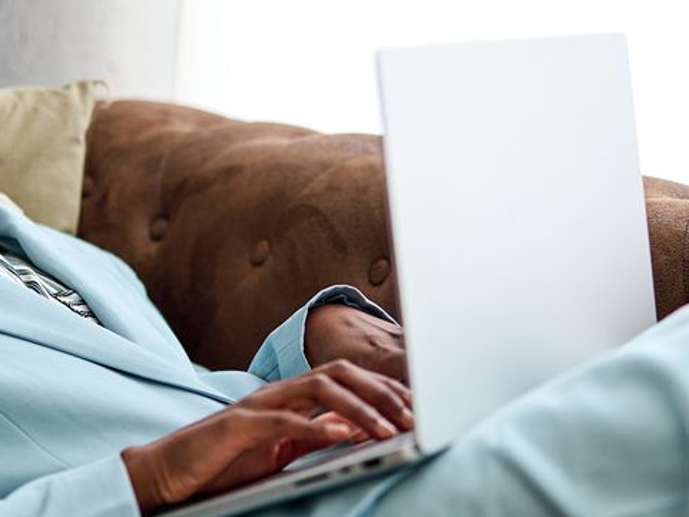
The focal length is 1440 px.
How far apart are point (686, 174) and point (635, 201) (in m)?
0.88

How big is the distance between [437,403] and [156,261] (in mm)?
1019

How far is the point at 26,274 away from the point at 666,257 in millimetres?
635

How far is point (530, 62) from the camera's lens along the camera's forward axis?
98 centimetres

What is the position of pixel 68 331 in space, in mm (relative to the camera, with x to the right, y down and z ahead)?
(-250, 66, 1296)

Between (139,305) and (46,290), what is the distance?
0.51ft

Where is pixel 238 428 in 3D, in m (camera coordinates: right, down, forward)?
(-0.07, 0.11, 0.96)

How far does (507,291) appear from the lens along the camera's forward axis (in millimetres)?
932

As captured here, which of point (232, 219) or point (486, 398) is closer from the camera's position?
point (486, 398)

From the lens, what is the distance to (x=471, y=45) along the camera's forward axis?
91 cm

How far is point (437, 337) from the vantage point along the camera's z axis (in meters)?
0.86

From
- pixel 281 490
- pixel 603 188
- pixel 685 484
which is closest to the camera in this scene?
pixel 685 484

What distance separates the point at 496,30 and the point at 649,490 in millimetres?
1558

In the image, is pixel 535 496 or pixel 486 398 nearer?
pixel 535 496

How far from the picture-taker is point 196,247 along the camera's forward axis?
69.5 inches

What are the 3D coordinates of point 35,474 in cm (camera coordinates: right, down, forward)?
(-26, 18, 119)

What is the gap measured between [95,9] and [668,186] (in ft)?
4.77

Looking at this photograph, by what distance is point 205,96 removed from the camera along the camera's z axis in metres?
2.76

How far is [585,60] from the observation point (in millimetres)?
1040

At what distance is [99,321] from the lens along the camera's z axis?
146 centimetres

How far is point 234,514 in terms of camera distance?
3.10ft

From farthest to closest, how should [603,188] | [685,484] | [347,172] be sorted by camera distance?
[347,172] > [603,188] > [685,484]

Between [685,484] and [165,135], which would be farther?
[165,135]
